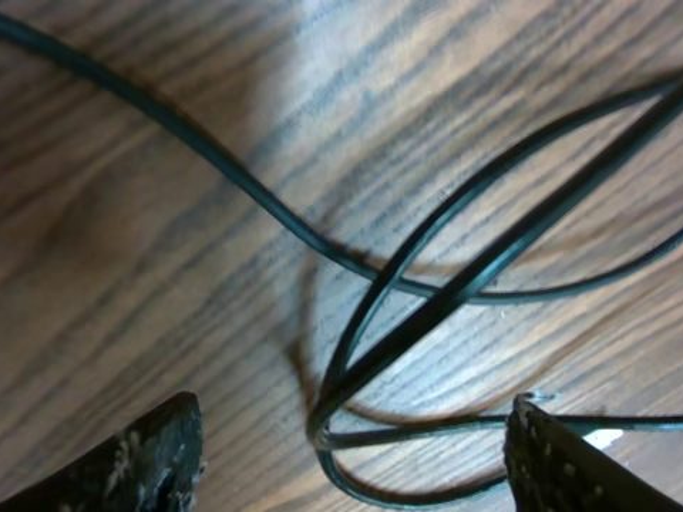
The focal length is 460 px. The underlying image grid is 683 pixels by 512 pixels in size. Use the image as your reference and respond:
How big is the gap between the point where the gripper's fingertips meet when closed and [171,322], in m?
0.061

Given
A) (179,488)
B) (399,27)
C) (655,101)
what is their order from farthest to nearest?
1. (655,101)
2. (399,27)
3. (179,488)

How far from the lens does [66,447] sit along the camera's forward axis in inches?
5.38

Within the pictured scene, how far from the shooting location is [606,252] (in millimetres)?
156

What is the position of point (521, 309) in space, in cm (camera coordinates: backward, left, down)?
(-15.7, -6.3, 1.8)

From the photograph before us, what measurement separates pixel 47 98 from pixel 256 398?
9.8cm

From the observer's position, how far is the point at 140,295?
0.401 ft

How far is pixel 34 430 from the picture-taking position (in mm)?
132

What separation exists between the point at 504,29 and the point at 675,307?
0.137m

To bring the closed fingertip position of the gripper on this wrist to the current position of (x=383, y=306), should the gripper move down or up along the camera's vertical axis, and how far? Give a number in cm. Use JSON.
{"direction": "up", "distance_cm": 1.8}

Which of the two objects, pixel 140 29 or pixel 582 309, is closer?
pixel 140 29

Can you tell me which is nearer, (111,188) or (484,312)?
(111,188)

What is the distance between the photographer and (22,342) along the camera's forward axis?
0.120 metres

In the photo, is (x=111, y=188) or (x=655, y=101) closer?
(x=111, y=188)

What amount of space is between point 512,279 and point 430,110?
0.213 feet

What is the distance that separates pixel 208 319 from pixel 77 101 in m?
0.062

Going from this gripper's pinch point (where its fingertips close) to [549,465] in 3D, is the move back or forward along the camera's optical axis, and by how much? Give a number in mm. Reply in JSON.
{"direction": "back", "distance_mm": 22}

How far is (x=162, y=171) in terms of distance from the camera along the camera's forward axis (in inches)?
4.35

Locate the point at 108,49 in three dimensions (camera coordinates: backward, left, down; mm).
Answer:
(-97, 48, -43)

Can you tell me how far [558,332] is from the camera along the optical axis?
16.7 centimetres

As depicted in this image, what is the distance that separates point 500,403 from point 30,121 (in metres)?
0.171

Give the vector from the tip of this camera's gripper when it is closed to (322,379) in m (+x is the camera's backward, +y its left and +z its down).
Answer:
(-0.054, 0.009, 0.006)

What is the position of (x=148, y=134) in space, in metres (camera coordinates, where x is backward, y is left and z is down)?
(-0.106, 0.044, -0.028)

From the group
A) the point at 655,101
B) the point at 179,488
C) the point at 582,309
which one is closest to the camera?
the point at 179,488

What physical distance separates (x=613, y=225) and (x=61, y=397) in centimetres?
17.7

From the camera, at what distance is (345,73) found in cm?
11.0

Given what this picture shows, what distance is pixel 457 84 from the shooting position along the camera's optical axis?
118 millimetres
